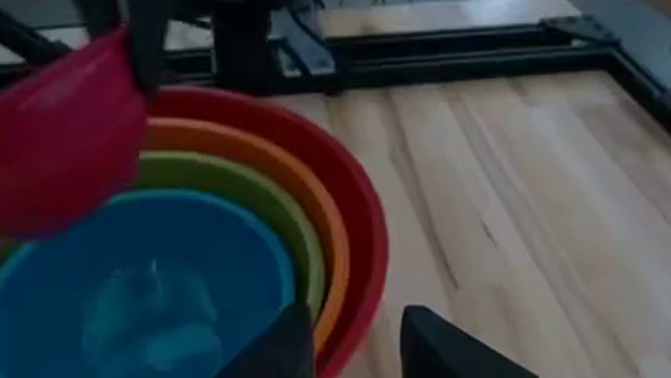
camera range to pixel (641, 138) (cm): 52.3
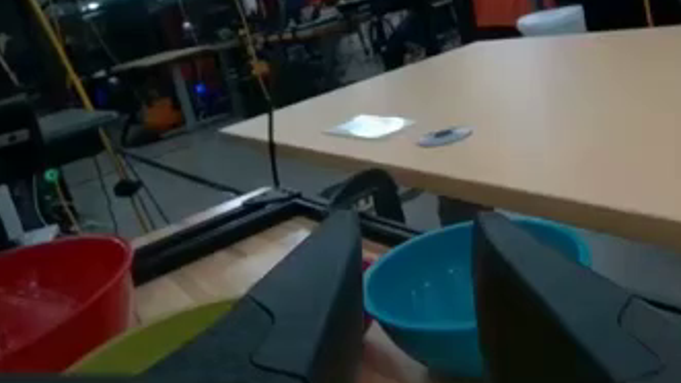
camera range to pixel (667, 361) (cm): 6.2
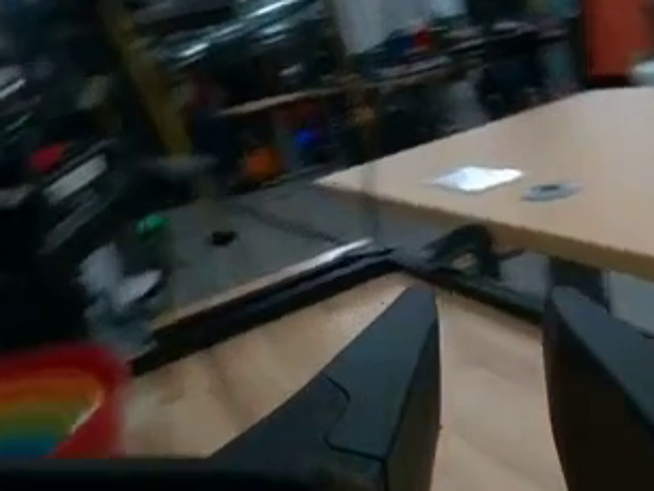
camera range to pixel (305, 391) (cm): 7.3
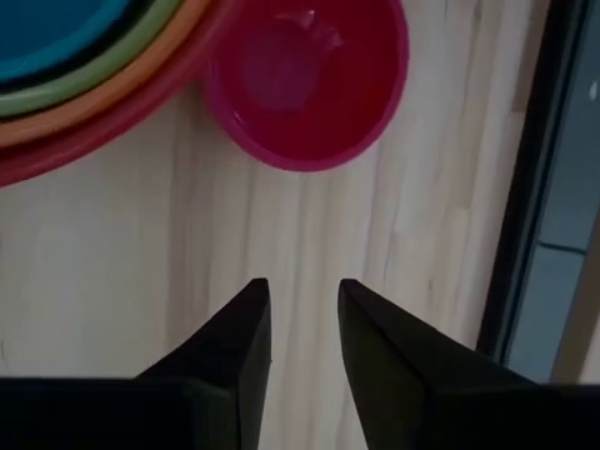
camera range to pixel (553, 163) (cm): 32.9
